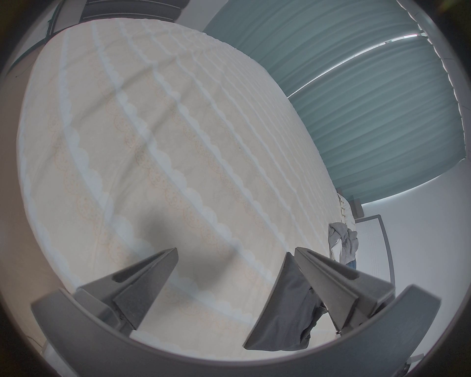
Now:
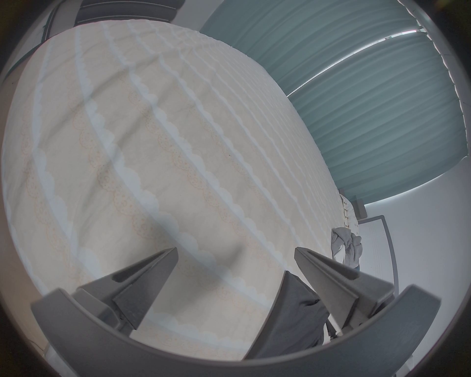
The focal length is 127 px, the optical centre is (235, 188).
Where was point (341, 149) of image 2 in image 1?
[339, 150]
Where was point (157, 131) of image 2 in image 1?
[182, 123]
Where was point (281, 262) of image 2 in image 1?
[284, 243]
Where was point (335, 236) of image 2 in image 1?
[332, 230]
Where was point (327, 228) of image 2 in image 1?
[324, 222]
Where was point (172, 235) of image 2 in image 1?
[197, 207]
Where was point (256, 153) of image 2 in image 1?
[261, 148]
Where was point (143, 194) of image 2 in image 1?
[174, 172]
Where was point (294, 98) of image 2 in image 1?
[294, 99]
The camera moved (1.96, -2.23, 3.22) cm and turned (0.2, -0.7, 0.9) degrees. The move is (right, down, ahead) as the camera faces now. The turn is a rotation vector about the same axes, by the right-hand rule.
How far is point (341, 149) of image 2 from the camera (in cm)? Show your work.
Match in image 1: (339, 150)
Lens distortion: too large to triangulate
Depth ~ 115.5 cm
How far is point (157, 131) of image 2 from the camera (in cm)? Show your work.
Match in image 1: (182, 123)
Lens distortion: too large to triangulate
Depth ~ 13.3 cm
